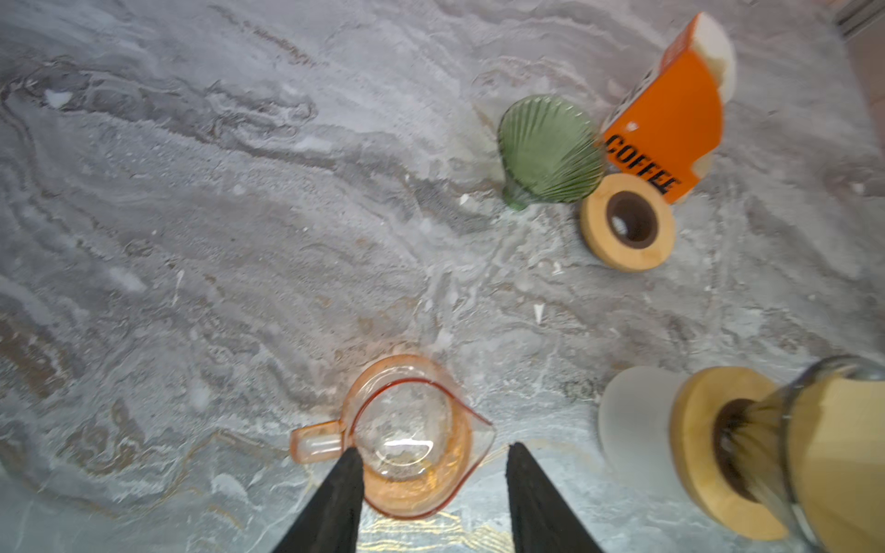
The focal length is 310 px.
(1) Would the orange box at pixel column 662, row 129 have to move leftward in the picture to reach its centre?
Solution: yes
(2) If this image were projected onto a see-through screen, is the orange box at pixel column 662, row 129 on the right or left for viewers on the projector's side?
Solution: right
